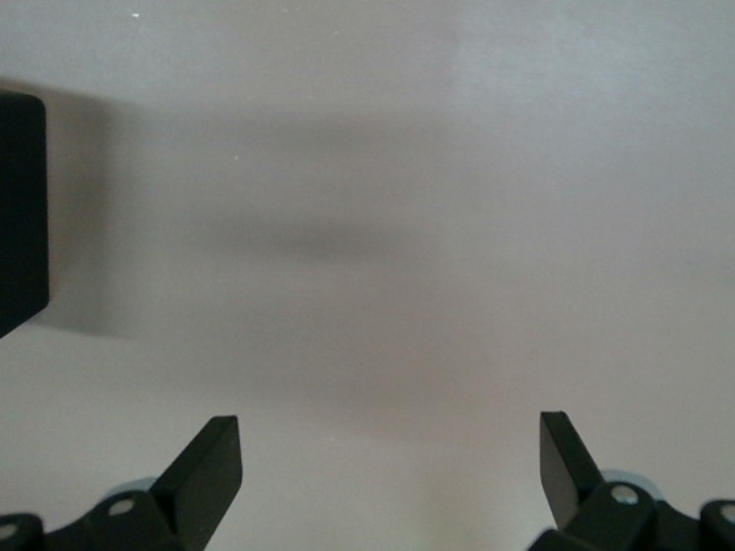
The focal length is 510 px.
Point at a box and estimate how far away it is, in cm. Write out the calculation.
Pixel: (20, 215)
Endpoints: (25, 94), (25, 322)
Apparent size = 322 - 94 = 228 px
Actual size ~ 22.3 cm
Depth = focal length * actual size / apparent size = 510 * 22.3 / 228 = 49.9 cm
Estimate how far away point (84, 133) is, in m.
0.485
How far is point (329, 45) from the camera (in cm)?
45.2
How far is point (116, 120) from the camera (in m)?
0.480
